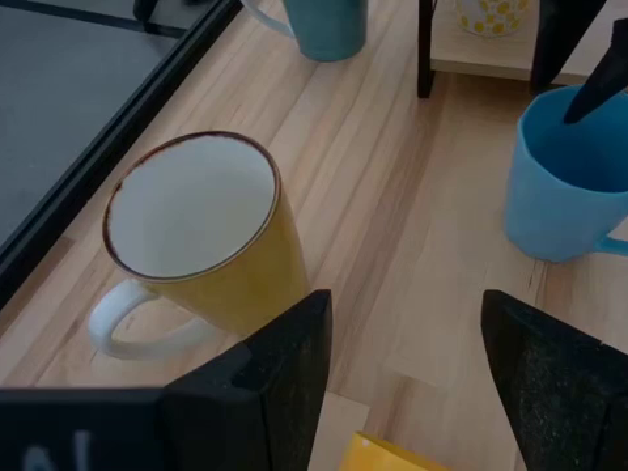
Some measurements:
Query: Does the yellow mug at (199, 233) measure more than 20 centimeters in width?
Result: no
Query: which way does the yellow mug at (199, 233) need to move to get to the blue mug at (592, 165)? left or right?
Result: right
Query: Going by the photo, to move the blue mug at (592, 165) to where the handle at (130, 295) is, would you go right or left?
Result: left
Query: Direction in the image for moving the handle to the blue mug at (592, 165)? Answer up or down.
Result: up
